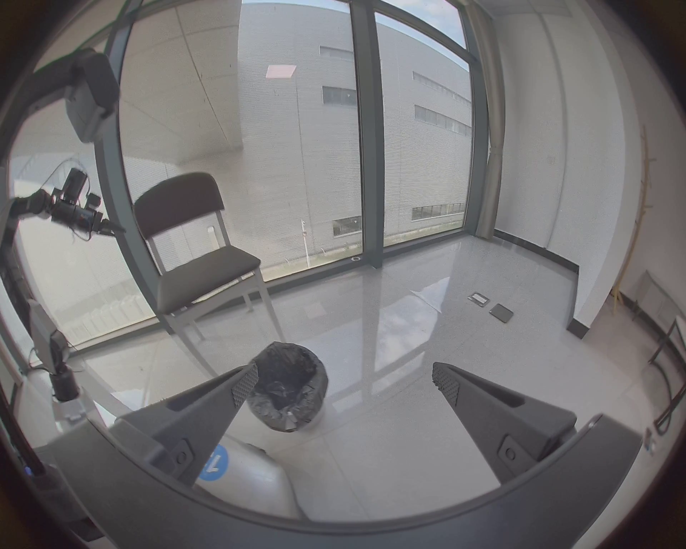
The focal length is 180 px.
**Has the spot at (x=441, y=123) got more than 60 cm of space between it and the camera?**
Yes.

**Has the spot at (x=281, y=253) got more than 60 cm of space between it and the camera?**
Yes.

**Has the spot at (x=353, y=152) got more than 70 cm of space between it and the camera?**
Yes.

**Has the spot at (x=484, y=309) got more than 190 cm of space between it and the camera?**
No.

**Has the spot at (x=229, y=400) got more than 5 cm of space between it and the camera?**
Yes.

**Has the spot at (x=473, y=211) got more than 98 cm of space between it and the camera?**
Yes.

